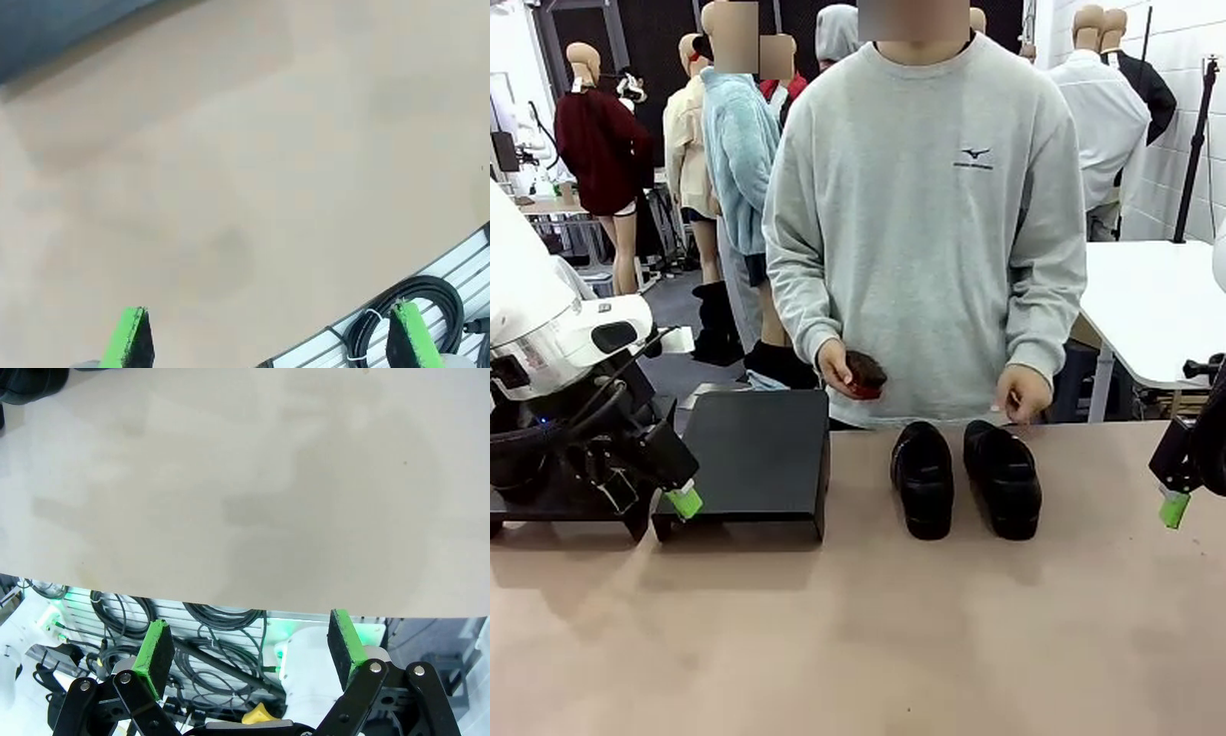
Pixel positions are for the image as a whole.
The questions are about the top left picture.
How far away from the viewer does pixel (288, 309) sit, in cm?
=> 35.0 cm
How far away from the viewer does pixel (201, 58) sit, in cm?
=> 31.2 cm
How far away from the viewer does pixel (36, 36) sit, in cm?
=> 23.3 cm
How far away from the viewer does pixel (58, 64) sit, in cm?
=> 29.4 cm
How far away from the viewer does pixel (138, 207) sit, in cm?
=> 31.9 cm
How far away from the viewer does pixel (300, 155) sit, in cm?
=> 33.4 cm
Work out how far pixel (375, 46) is from the camera's viewpoint. Report lengths in cm.
=> 33.2 cm
How far off is pixel (288, 309) from pixel (375, 46), in cm?
=> 22.7 cm
